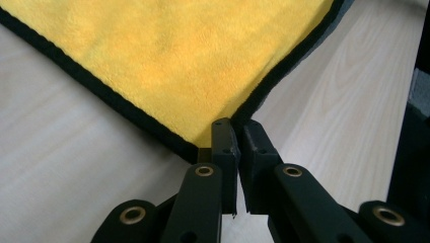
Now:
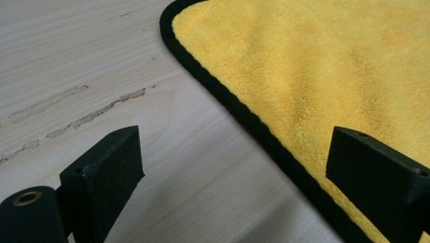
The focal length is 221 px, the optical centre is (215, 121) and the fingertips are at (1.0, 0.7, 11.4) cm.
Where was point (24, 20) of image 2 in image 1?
out of view
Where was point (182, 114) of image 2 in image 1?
[20, 94]
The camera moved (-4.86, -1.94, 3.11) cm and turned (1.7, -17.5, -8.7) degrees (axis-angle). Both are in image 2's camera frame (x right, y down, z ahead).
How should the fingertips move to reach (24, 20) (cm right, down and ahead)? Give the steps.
In image 1: out of view, so can't triangulate
Estimated depth ≈ 17.2 cm
Right of the camera ≈ -15.0 cm
Down from the camera ≈ -8.0 cm
From the fingertips = (right, down, depth) − fingertips = (-15.0, -8.0, 17.2) − (1.0, 0.7, 11.4) = (-16.0, -8.7, 5.8) cm
Between the fingers? no
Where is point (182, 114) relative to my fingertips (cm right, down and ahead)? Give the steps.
In image 1: (20, 94)
Lens distortion: small
Corrected for the turn = (20, 94) rotated by (-1.7, 17.5, 8.7) degrees = (122, 85)
Shift in x = 122 − 182 = -60 px
Pixels from centre = 122 − 215 = -93 px
Depth = (focal length × move right − pixels from centre × move ahead) / shift = (221 × (-4.86) − (-93) × 3.11) / (-60) = (-1074.06 − (-289.23)) / (-60) = -784.83 / (-60) = 13.1 cm
Right of the camera = (x − centre x) × depth / focal length = (182 − 215) × 13.1 / 221 = -2.0 cm
Down from the camera = (y − centre y) × depth / focal length = (114 − 121) × 13.1 / 221 = -0.4 cm
From the fingertips = (right, down, depth) − fingertips = (-2.0, -0.4, 13.1) − (1.0, 0.7, 11.4) = (-3.0, -1.1, 1.7) cm
Between the fingers? no
